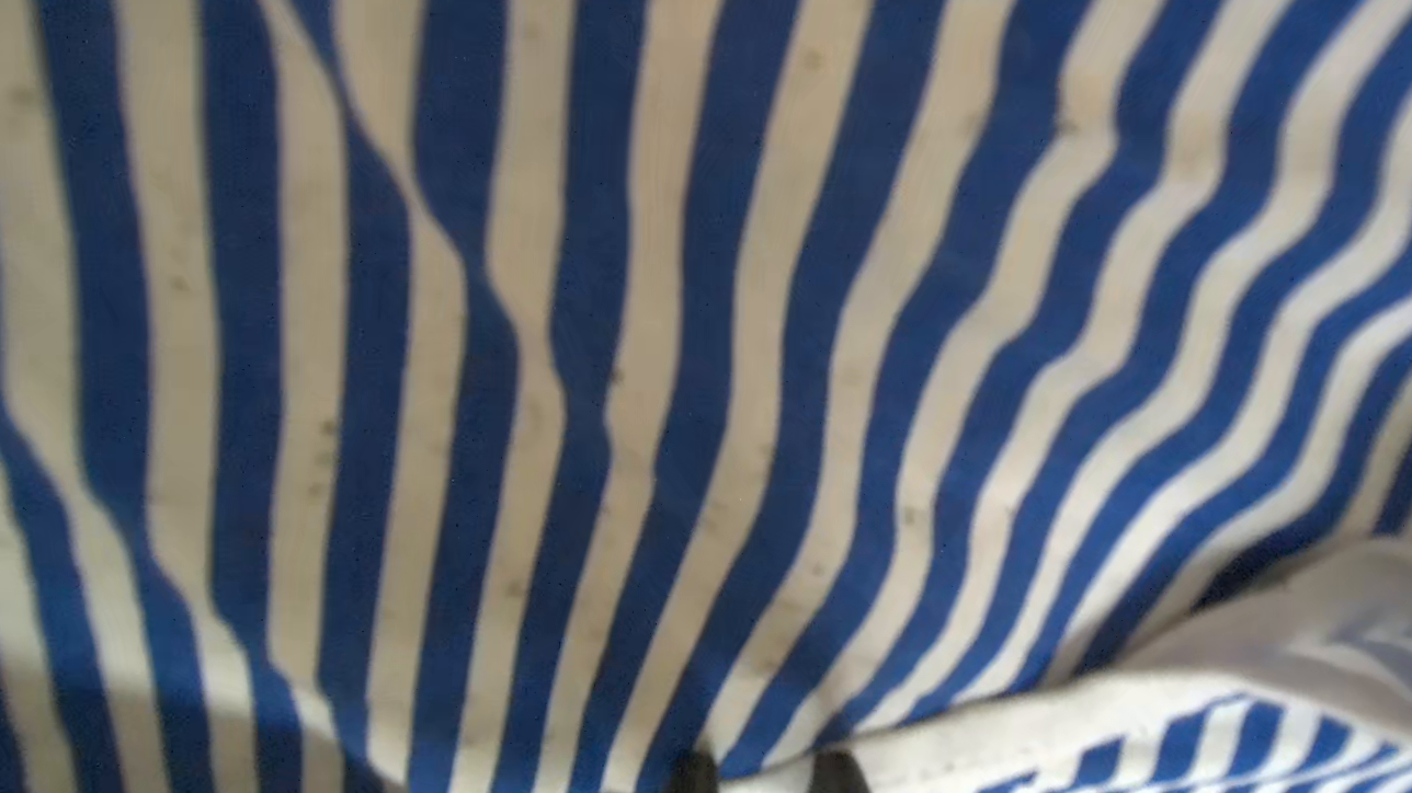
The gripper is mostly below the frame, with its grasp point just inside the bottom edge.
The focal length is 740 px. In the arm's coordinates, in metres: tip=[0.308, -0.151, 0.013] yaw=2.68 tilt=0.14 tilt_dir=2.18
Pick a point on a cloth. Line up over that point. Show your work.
Cloth: at (603, 246)
Where the gripper would land: (759, 749)
Error right in the image ≈ -0.013 m
Error up in the image ≈ 0.065 m
Image right, in the arm's axes = (cos(yaw), sin(yaw)) = (cos(2.68), sin(2.68)) = (-0.895, 0.445)
Image up, in the arm's axes = (-sin(yaw), cos(yaw)) = (-0.445, -0.895)
Move = error right * image right + error up * image up = -0.013 * (-0.895, 0.445) + 0.065 * (-0.445, -0.895) = (-0.017, -0.064) m
Target = tip + move = (0.308, -0.151) + (-0.017, -0.064) = (0.291, -0.215) m
Distance to move = sqrt((-0.017)^2 + (-0.064)^2) = 0.066 m
Lined up to begin with (within 0.02 m)? 0.066 >= 0.02, so no
